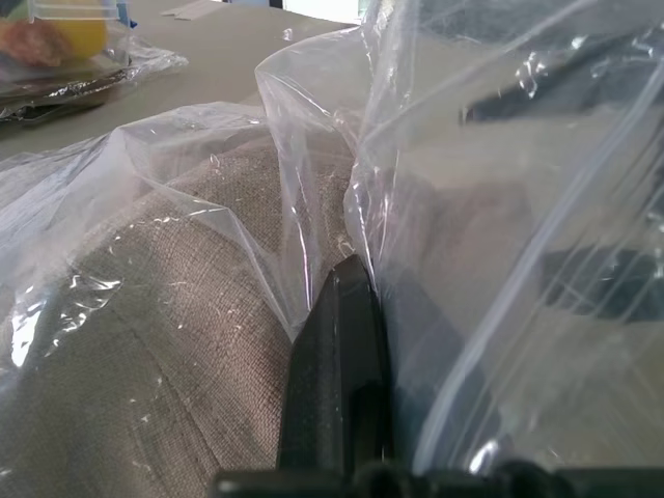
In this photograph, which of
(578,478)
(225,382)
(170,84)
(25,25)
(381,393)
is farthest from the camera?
(170,84)

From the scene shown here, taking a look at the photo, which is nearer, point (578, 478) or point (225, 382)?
point (578, 478)

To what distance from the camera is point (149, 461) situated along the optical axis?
8.3cm

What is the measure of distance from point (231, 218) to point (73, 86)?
0.281m

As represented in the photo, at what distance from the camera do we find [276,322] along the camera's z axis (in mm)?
94

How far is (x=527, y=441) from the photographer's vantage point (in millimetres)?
86

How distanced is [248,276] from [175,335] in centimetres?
2.2

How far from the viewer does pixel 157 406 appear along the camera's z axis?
8.9 cm

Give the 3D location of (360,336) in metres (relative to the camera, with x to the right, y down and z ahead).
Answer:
(0.005, 0.015, 0.069)

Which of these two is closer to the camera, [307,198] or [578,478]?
[578,478]

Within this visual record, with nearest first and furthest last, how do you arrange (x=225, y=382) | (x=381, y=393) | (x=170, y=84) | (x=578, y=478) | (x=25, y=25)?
(x=578, y=478), (x=381, y=393), (x=225, y=382), (x=25, y=25), (x=170, y=84)

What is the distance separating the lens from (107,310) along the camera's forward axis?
9.9cm

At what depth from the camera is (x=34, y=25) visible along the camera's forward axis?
0.875 ft

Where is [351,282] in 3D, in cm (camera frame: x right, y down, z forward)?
(0.4, 0.6, 8.0)

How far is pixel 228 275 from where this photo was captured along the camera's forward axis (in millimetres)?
102

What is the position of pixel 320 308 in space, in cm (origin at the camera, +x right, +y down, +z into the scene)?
(-0.2, 1.1, 7.6)

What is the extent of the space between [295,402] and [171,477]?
0.040 m

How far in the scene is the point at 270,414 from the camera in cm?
8.5

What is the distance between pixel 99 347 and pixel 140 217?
0.037 metres

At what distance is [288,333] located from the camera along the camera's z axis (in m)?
0.092

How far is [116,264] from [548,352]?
114 millimetres

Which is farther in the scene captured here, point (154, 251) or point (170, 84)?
point (170, 84)

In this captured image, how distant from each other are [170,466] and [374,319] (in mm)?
52
